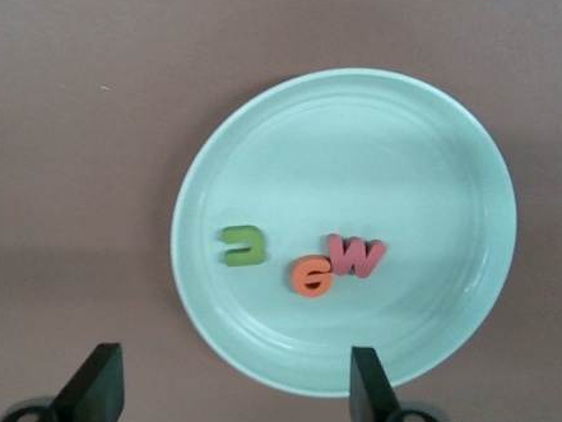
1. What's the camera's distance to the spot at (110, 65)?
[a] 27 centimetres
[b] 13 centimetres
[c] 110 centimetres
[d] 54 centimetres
a
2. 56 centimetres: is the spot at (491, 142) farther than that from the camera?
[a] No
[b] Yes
a
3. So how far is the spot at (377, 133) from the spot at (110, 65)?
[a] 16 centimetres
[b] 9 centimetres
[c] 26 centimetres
a
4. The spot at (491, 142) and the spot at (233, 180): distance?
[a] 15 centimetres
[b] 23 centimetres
a
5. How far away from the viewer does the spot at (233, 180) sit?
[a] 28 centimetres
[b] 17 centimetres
a
